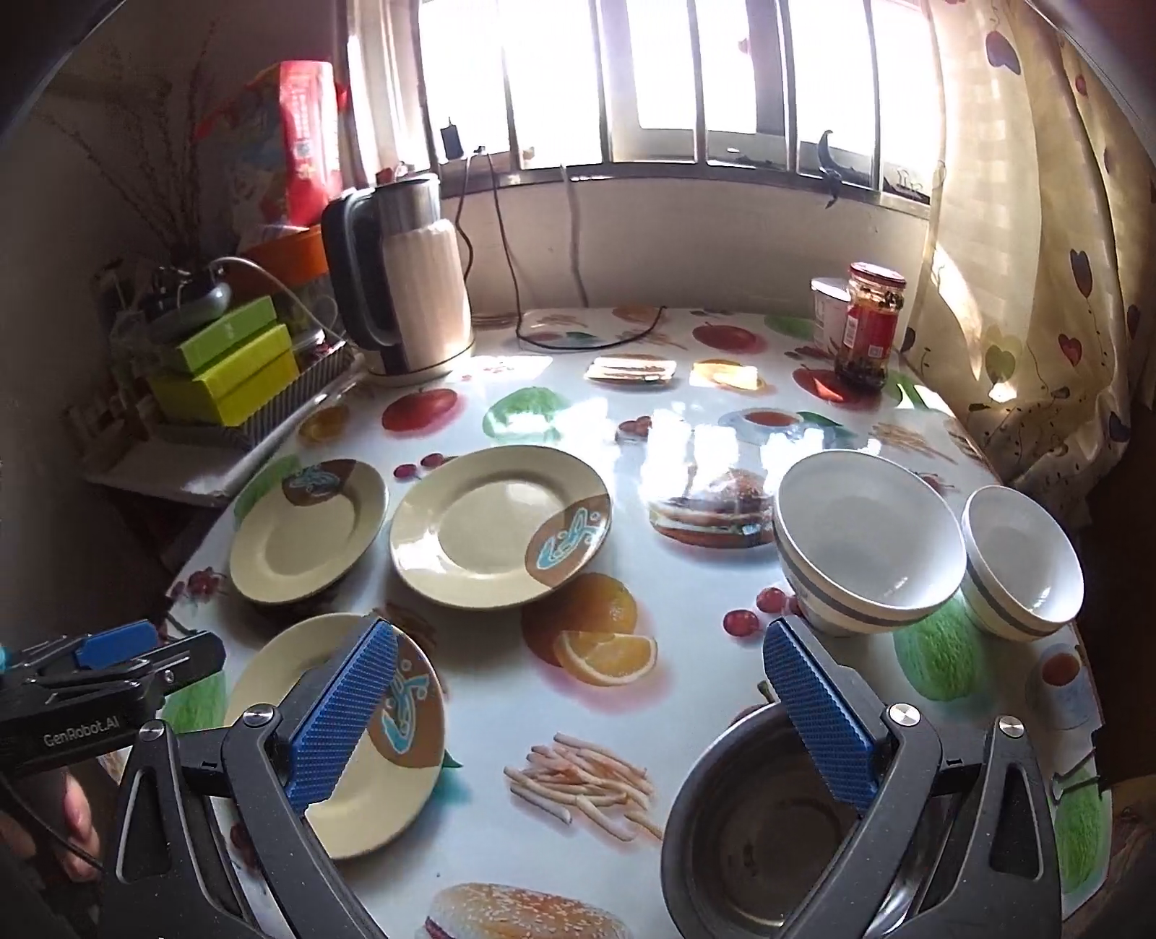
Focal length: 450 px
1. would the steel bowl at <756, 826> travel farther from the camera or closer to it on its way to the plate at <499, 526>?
Farther.
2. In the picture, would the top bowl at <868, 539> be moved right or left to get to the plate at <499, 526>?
Left.
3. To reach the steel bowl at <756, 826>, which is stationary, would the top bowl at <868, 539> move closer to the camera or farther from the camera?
Closer.
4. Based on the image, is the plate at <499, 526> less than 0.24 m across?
Yes.
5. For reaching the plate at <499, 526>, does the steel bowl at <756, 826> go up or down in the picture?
Up.
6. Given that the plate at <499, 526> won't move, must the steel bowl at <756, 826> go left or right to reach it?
Left.
